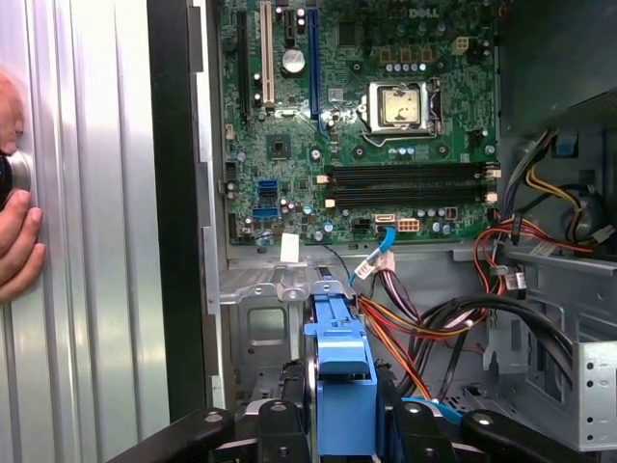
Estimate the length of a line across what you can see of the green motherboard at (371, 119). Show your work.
Actual span ~ 24.7 cm
Opposite edges: (225, 123), (495, 116)
Span in the image = sqrt((495 - 225)**2 + (123 - 116)**2) = 270 px
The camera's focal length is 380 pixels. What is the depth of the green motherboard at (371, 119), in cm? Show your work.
Depth = focal length * actual span / span in the image = 380 * 24.7 / 270 = 34.8 cm
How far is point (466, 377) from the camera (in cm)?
37.1
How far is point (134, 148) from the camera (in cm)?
35.8
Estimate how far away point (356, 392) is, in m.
0.131
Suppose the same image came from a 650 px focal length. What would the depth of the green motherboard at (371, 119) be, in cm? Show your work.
Depth = focal length * actual span / span in the image = 650 * 24.7 / 270 = 59.5 cm
